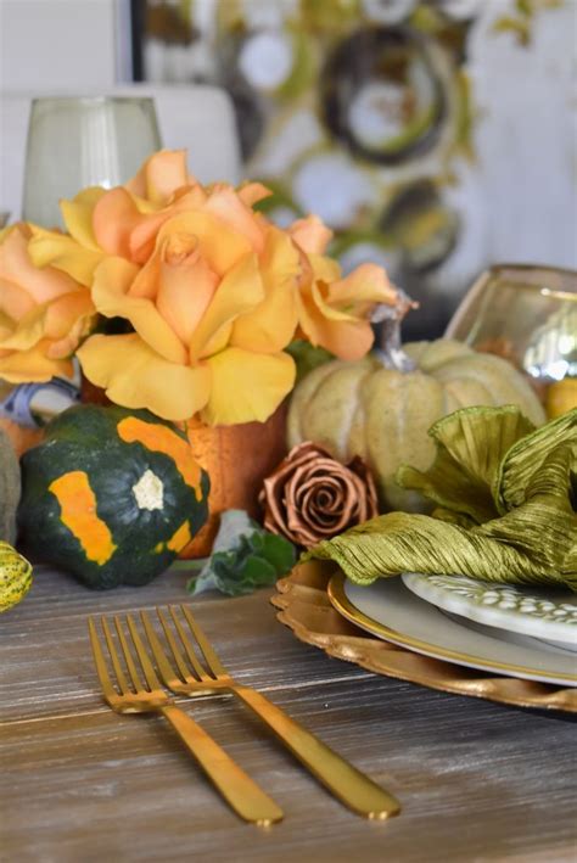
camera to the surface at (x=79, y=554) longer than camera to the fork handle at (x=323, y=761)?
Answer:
yes
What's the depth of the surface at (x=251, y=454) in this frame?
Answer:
106.8 centimetres
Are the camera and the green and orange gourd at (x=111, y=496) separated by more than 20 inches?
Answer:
yes
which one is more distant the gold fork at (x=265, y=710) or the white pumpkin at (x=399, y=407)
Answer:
the white pumpkin
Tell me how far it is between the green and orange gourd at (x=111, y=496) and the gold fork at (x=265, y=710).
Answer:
22.0 centimetres
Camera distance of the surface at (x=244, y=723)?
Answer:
78.2 centimetres
